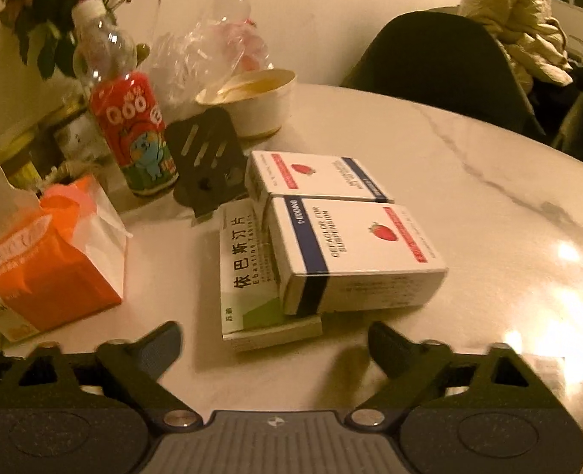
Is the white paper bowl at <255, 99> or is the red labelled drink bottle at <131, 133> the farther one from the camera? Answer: The white paper bowl.
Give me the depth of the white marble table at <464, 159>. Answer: Approximately 10.5 inches.
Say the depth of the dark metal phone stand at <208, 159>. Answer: Approximately 10.1 inches.
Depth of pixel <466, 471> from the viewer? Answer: Approximately 1.4 inches.
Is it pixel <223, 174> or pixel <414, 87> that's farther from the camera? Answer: Pixel <414, 87>.
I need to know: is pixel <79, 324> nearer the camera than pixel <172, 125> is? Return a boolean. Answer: True
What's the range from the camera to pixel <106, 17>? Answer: Approximately 7.6 inches.
